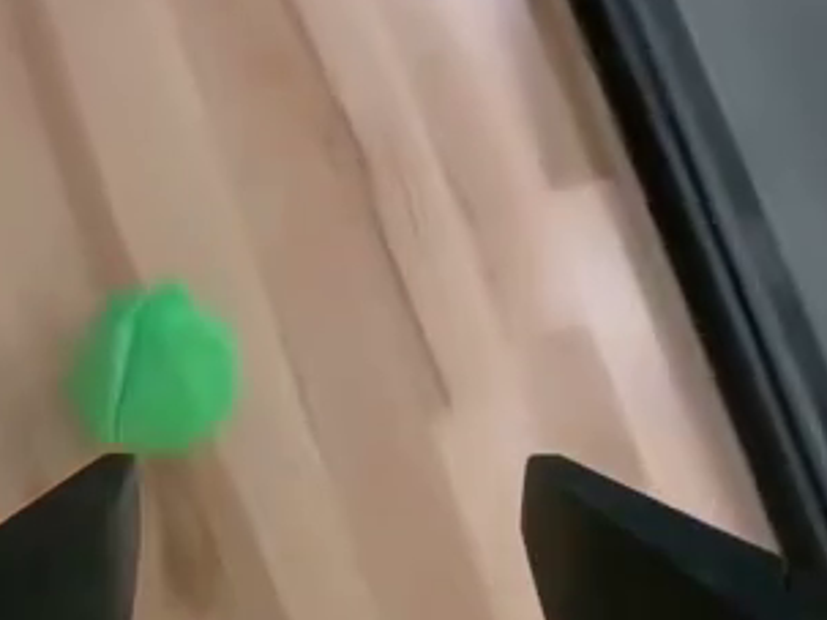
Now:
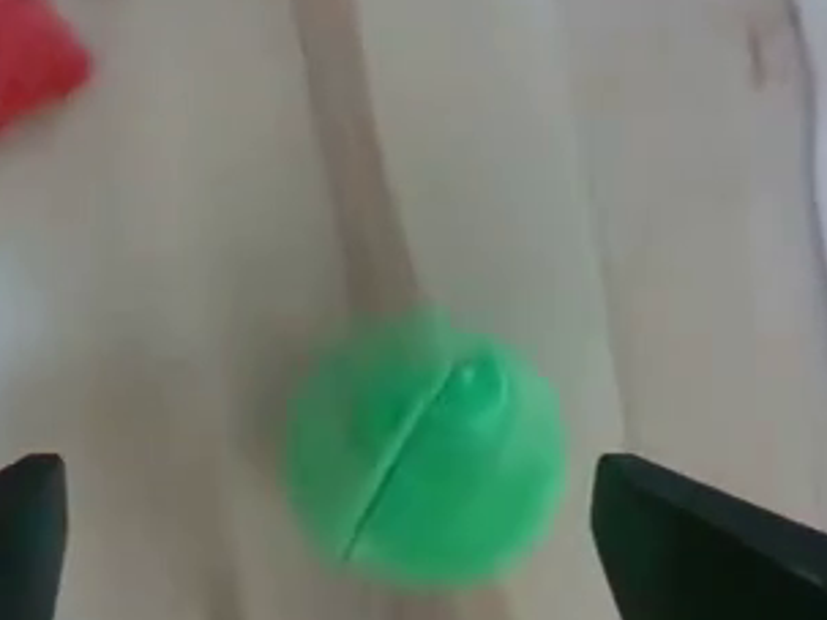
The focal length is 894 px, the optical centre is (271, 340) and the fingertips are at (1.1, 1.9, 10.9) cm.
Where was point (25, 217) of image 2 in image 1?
out of view
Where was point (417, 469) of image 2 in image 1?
[152, 370]
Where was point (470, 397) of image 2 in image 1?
[163, 305]
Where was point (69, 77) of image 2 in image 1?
out of view
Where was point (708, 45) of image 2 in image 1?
[300, 146]
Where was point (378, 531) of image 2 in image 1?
[127, 420]
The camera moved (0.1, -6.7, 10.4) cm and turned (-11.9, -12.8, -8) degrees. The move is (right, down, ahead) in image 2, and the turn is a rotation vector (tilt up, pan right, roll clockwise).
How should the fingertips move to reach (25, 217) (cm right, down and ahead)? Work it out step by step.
Same point in image 1: out of view, so can't triangulate
Estimated depth ~ 17.6 cm
Right of the camera = (x - centre x) * depth / focal length = (25 - 271) * 17.6 / 894 = -4.8 cm
Down from the camera = (y - centre y) * depth / focal length = (217 - 340) * 17.6 / 894 = -2.4 cm
From the fingertips = (right, down, depth) - fingertips = (-4.8, -2.4, 17.6) - (1.1, 1.9, 10.9) = (-5.9, -4.3, 6.7) cm
Between the fingers? no
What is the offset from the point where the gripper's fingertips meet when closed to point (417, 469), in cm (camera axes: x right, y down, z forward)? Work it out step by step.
Same point in image 1: (152, 370)
Lens distortion: small
With the camera's turn undone = (152, 370) rotated by (11.9, 12.8, 8) degrees = (363, 180)
Shift in y = 180 - 469 = -289 px
Pixels from centre = 180 - 340 = -160 px
Depth = (focal length * move down - pixels from centre * move ahead) / shift = (894 * (-6.7) - (-160) * 10.4) / (-289) = (-5989.8 - (-1664)) / (-289) = -4325.8 / (-289) = 15.0 cm
Right of the camera = (x - centre x) * depth / focal length = (417 - 271) * 15.0 / 894 = 2.4 cm
Down from the camera = (y - centre y) * depth / focal length = (469 - 340) * 15.0 / 894 = 2.2 cm
From the fingertips = (right, down, depth) - fingertips = (2.4, 2.2, 15.0) - (1.1, 1.9, 10.9) = (1.3, 0.3, 4.1) cm
Between the fingers? no
